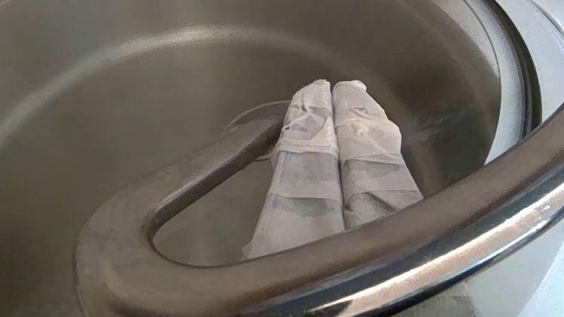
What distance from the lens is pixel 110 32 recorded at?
0.35 meters

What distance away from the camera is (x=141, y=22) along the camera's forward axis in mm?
360

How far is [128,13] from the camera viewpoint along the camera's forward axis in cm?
35.4

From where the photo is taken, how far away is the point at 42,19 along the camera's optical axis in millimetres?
327

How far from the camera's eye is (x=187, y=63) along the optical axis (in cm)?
37.5

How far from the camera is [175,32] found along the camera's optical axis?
37.1cm

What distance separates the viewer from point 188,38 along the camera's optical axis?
0.37 meters

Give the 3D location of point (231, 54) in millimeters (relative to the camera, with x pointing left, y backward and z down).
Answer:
(38, -374, -80)

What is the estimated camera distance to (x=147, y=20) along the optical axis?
36.1cm

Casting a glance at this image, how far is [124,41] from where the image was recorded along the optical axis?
1.182 feet
